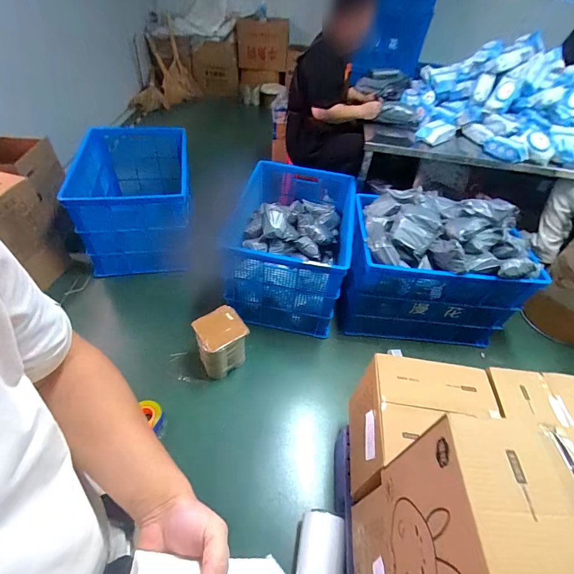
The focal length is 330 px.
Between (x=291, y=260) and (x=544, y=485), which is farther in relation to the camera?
(x=291, y=260)

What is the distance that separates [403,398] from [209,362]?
2.568 ft

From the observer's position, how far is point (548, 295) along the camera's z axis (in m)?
1.613

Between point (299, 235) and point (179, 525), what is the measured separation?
4.768 ft

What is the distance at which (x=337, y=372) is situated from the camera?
5.235 feet

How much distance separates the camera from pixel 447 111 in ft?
5.255

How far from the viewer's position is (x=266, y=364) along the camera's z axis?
5.268ft

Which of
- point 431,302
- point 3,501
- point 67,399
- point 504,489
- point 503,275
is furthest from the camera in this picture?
point 431,302

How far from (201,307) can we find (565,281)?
174.9 centimetres

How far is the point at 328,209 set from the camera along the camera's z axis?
73.76 inches

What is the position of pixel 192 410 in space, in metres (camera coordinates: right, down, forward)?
(-0.422, 0.554, 1.477)

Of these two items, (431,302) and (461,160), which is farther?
(461,160)

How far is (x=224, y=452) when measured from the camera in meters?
1.368

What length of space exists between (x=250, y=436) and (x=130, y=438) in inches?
46.68

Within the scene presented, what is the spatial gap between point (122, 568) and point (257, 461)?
37.49 inches

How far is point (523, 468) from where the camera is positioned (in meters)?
0.488

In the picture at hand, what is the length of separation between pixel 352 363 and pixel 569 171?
133.6 centimetres

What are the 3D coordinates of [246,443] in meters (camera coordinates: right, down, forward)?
(-0.167, 0.650, 1.364)

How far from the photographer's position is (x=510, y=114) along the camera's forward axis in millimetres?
1439

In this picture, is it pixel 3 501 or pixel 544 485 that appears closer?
pixel 3 501

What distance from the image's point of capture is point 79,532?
1.023 ft

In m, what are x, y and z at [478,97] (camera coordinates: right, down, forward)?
(0.835, -0.823, 1.433)

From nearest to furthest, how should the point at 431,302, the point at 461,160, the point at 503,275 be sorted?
the point at 503,275 < the point at 431,302 < the point at 461,160
